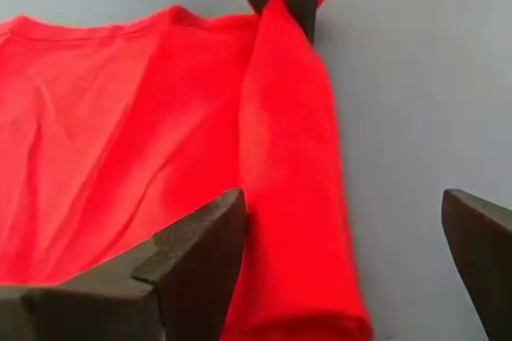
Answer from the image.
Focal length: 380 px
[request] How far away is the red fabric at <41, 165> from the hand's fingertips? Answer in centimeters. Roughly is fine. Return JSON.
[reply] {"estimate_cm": 16}
